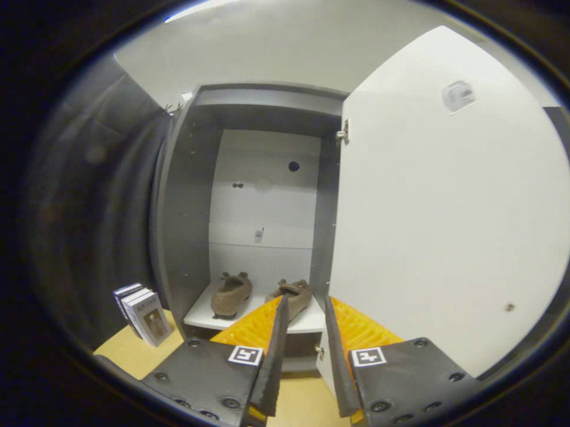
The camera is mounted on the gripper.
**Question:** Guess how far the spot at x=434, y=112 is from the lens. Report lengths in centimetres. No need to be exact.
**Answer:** 13 cm or so.

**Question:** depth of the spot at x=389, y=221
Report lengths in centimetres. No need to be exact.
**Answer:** 22 cm, roughly.

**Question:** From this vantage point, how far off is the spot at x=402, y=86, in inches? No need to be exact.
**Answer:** 7 in or so.

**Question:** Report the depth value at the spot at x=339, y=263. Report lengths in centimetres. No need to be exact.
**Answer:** 35 cm.

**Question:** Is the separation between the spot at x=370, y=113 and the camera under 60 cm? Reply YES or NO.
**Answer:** YES

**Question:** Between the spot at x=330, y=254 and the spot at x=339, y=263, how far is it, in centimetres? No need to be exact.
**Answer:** 8 cm

